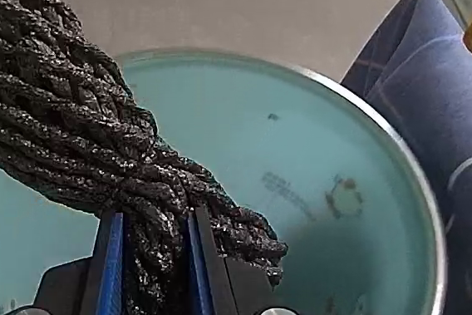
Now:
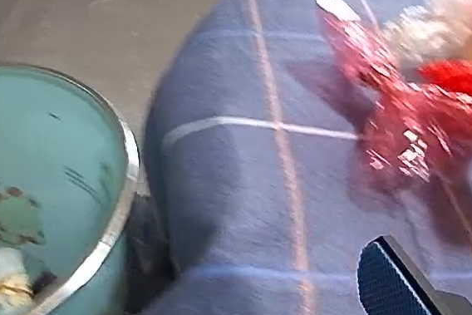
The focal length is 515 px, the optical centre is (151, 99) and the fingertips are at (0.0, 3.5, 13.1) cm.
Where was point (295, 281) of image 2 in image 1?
out of view
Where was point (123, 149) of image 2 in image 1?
[406, 170]
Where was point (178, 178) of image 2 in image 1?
out of view
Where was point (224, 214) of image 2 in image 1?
out of view
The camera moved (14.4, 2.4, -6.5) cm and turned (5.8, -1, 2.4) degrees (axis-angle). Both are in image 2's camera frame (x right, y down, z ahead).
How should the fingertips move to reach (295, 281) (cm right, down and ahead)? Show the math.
In image 1: out of view, so can't triangulate
Estimated depth ≈ 18.0 cm
Right of the camera ≈ 5.4 cm
Down from the camera ≈ 6.9 cm
Offset = (right, down, depth) - fingertips = (5.4, 6.9, 18.0) - (0.0, 3.5, 13.1) = (5.4, 3.4, 4.9) cm
Is that point where the fingertips would close? no
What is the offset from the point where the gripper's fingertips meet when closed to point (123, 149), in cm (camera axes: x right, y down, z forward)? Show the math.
In image 1: (406, 170)
Lens distortion: too large to triangulate
Estimated depth ≈ 28.0 cm
Right of the camera = (x - centre x) · depth / focal length = (123 - 151) · 28.0 / 515 = -1.5 cm
Down from the camera = (y - centre y) · depth / focal length = (149 - 99) · 28.0 / 515 = 2.7 cm
Offset = (right, down, depth) - fingertips = (-1.5, 2.7, 28.0) - (0.0, 3.5, 13.1) = (-1.5, -0.8, 14.9) cm
Is that point where the fingertips would close? no
